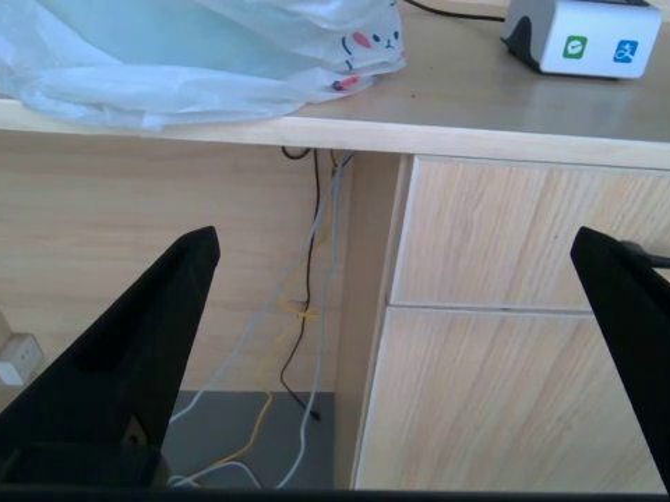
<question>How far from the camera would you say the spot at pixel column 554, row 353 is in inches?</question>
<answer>16.1 inches</answer>
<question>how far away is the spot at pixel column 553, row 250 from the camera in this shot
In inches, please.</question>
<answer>13.1 inches</answer>
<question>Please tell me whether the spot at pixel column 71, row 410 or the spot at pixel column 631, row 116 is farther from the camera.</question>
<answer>the spot at pixel column 631, row 116</answer>
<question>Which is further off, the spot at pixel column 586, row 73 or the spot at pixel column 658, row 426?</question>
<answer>the spot at pixel column 586, row 73</answer>
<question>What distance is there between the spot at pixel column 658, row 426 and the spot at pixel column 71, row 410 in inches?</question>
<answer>4.3 inches</answer>
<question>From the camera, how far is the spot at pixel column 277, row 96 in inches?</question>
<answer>10.1 inches</answer>
